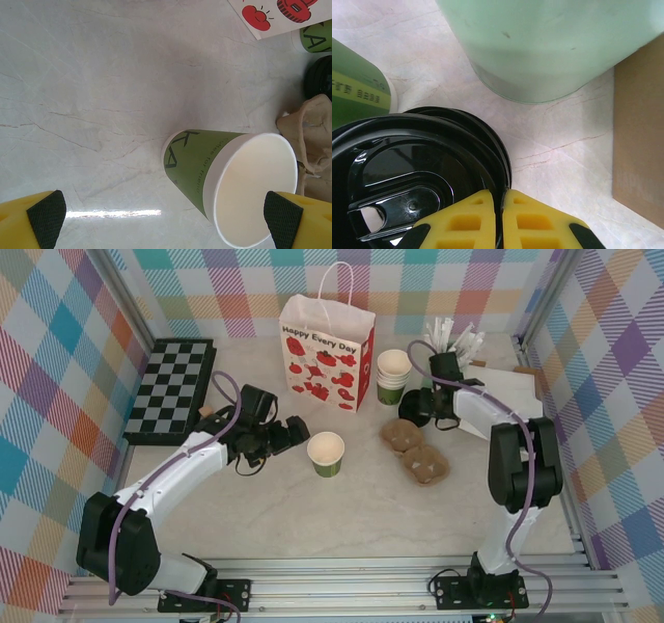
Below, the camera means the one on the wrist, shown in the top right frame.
viewer distance to point [416, 53]	6.4 inches
point [400, 111] distance from lens	6.3 inches
the top black lid at [409, 166] depth	4.1 inches
